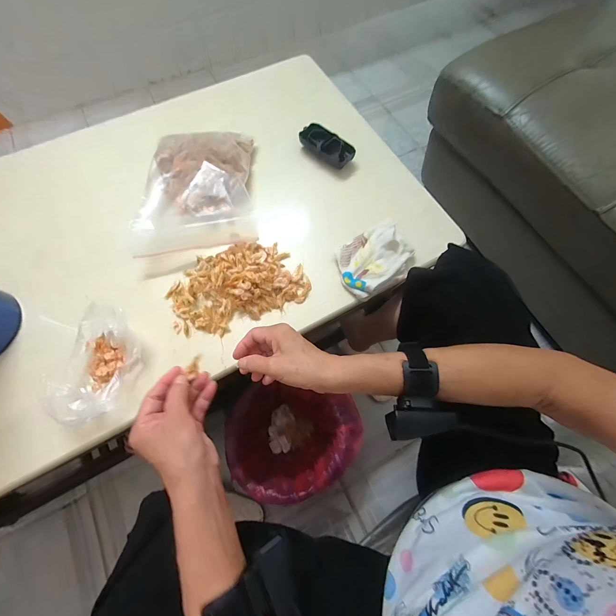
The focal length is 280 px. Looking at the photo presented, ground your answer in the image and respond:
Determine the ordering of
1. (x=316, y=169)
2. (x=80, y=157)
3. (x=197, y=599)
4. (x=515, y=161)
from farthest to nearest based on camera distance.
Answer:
1. (x=515, y=161)
2. (x=80, y=157)
3. (x=316, y=169)
4. (x=197, y=599)

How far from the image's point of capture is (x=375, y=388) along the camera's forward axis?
307 millimetres

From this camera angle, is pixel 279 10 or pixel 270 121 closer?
pixel 270 121

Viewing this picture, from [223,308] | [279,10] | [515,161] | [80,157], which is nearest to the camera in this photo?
[223,308]

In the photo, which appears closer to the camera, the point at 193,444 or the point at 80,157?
the point at 193,444

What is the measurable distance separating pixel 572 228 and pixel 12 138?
2.166 meters

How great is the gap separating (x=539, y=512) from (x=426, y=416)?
0.157 m

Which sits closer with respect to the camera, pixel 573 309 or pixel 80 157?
pixel 80 157

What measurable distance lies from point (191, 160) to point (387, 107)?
3.926 ft

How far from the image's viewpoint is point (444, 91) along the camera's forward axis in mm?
798

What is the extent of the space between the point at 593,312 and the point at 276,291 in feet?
2.653

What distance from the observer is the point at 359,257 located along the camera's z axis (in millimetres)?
460

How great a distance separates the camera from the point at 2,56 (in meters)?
1.118

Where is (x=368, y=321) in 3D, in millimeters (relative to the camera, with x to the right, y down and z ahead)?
(131, 31, 607)

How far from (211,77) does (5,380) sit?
1669mm

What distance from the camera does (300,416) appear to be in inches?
30.58

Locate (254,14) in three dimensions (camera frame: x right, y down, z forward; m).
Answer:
(-0.271, -1.467, 1.392)

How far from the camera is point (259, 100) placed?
641 millimetres

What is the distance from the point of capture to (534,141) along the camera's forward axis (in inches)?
25.94

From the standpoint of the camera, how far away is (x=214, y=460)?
29.6cm

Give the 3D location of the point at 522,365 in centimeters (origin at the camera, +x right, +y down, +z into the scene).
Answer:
(21.7, 5.9, 28.3)

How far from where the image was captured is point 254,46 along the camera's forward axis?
4.850ft

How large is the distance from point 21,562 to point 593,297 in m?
1.597
